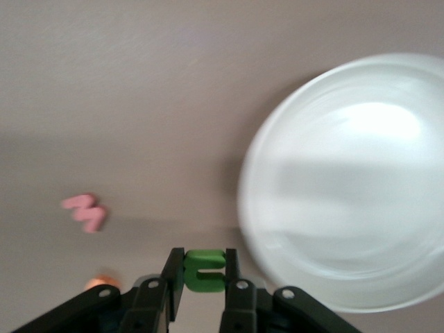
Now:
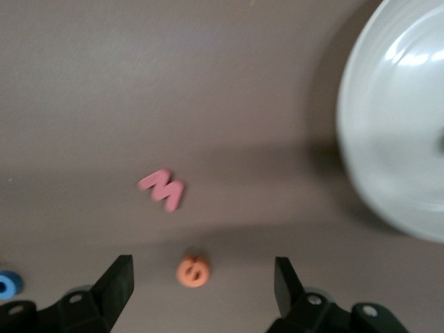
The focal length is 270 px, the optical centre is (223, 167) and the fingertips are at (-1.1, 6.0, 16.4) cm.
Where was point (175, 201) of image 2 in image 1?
[96, 224]
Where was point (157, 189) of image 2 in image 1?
[79, 210]
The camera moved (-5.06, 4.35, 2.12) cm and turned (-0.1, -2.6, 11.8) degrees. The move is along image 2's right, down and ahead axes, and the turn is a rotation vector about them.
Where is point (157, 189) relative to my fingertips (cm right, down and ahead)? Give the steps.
In image 1: (79, 210)
Lens distortion: small
Corrected for the turn = (79, 210) rotated by (0.1, 2.6, -11.8) degrees = (106, 235)
Shift in x = 106 - 157 = -51 px
Pixels from centre = 106 - 223 = -117 px
Depth = (focal length * move right - pixels from centre * move ahead) / shift = (270 * (-5.06) - (-117) * 2.12) / (-51) = (-1366.2 - (-248.04)) / (-51) = -1118.16 / (-51) = 21.9 cm
Right of the camera = (x - centre x) * depth / focal length = (157 - 223) * 21.9 / 270 = -5.4 cm
Down from the camera = (y - centre y) * depth / focal length = (189 - 167) * 21.9 / 270 = 1.8 cm
Offset = (right, down, depth) - fingertips = (-5.4, 1.8, 21.9) - (-1.1, 6.0, 16.4) = (-4.3, -4.2, 5.5) cm
If I closed now, would that point be between the fingertips? no
